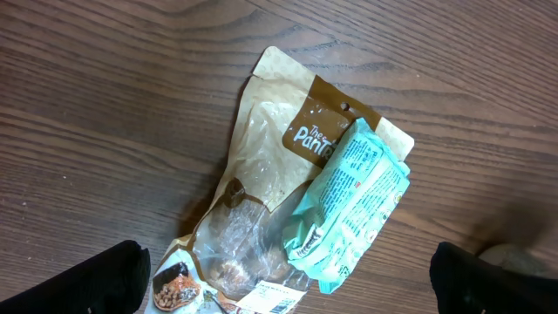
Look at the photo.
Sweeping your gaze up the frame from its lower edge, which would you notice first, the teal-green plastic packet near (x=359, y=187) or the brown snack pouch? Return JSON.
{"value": "the teal-green plastic packet"}

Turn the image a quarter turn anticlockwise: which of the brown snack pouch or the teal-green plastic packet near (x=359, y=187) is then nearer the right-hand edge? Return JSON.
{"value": "the teal-green plastic packet"}

